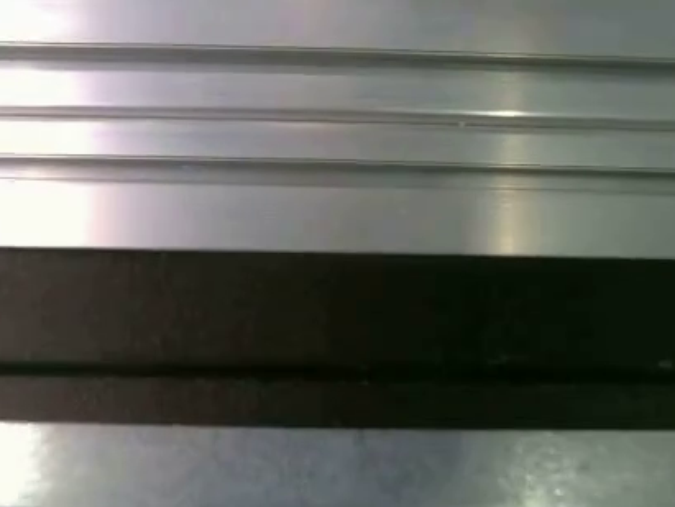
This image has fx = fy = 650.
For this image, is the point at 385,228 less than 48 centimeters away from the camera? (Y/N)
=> Y
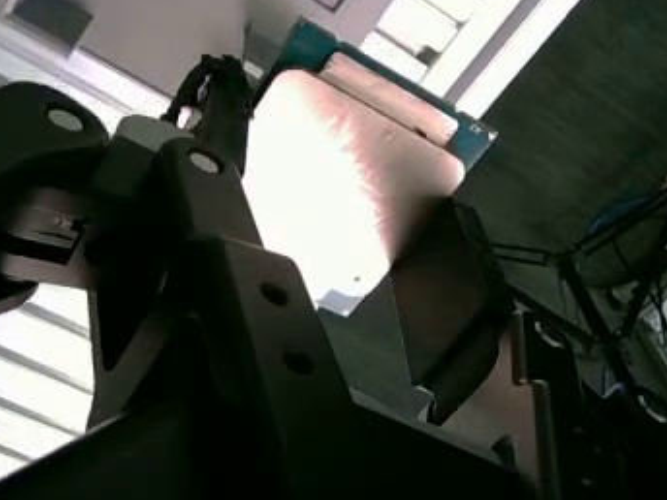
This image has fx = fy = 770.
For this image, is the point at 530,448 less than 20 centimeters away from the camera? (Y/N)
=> Y
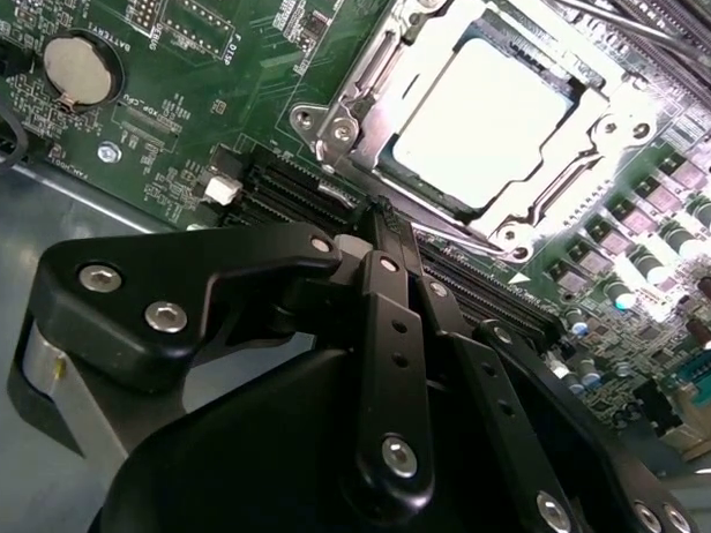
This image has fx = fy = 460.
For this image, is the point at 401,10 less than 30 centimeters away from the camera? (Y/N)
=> Y
